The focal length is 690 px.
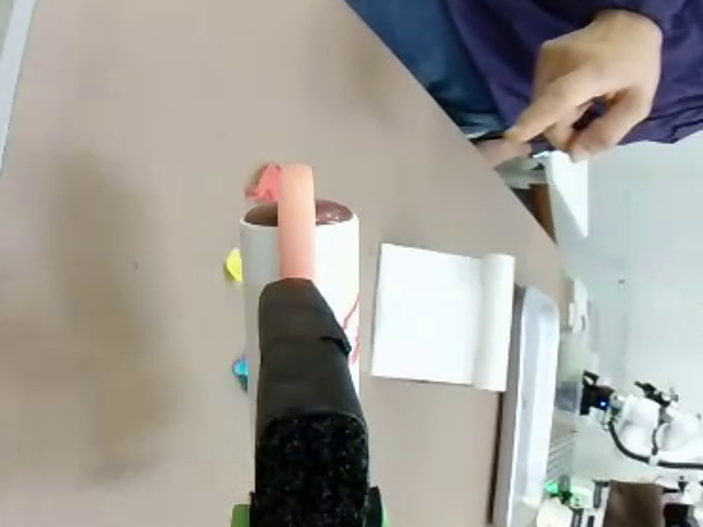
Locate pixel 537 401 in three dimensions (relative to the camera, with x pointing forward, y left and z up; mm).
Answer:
(1128, -321, -228)

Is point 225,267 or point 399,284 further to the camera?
point 399,284

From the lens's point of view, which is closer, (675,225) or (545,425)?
(545,425)

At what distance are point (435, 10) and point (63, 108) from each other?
0.59 m

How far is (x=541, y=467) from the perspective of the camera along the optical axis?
111.6cm

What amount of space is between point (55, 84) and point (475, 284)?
376mm

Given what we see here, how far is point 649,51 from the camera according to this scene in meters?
0.49

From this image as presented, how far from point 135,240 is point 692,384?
3.79 metres

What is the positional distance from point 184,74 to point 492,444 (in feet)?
2.29

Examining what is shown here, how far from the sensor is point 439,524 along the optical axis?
688 millimetres

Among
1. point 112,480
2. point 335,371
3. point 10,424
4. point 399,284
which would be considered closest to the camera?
point 335,371

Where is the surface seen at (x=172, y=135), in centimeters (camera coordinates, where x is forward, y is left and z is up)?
(31.5, 8.3, 6.2)

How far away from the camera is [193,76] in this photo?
328mm

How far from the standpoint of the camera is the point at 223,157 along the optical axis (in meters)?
0.35

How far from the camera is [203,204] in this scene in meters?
0.34

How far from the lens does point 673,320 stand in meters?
3.57

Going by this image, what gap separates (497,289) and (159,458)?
0.32 m

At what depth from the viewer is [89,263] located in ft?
0.88

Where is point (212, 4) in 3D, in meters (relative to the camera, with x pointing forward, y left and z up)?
(0.341, 0.070, 0.138)

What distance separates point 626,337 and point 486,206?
127.00 inches

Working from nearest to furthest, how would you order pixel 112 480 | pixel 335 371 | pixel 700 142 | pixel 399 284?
pixel 335 371 < pixel 112 480 < pixel 399 284 < pixel 700 142

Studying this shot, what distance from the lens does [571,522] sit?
6.799 ft

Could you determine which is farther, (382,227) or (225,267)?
(382,227)
